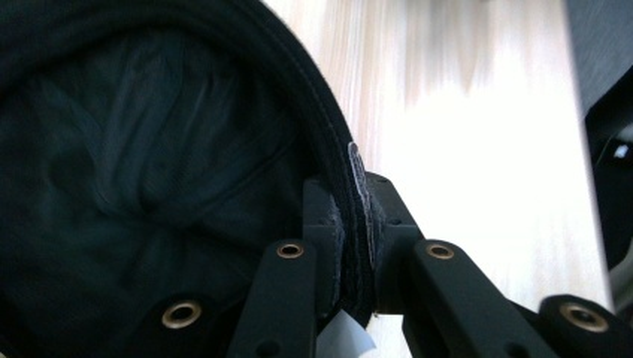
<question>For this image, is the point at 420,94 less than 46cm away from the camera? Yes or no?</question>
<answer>Yes</answer>
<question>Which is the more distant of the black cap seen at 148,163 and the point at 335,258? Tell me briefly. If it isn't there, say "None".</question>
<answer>The black cap seen at 148,163 is further.</answer>
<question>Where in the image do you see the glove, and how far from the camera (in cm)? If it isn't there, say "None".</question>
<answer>None</answer>
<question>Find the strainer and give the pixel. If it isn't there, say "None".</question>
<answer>None</answer>
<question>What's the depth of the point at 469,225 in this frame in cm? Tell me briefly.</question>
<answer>17.9cm.</answer>
